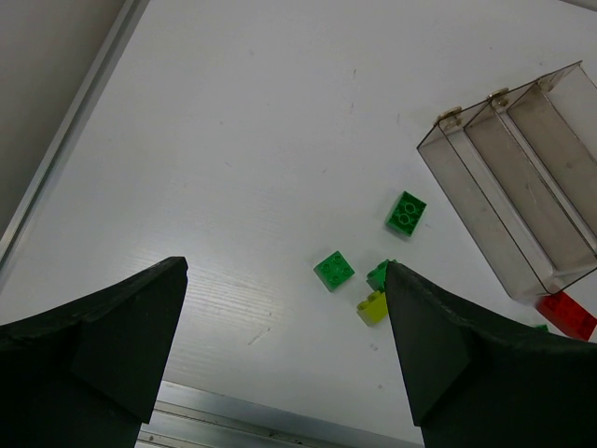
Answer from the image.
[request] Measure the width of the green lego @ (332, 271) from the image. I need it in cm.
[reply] ~3 centimetres
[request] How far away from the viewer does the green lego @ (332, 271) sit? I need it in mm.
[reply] ~397 millimetres
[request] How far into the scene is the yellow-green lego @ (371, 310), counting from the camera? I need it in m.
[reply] ~0.38 metres
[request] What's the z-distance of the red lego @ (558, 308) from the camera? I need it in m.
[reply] ~0.42 metres
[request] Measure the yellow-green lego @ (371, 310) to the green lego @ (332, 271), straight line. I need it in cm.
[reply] ~6 centimetres
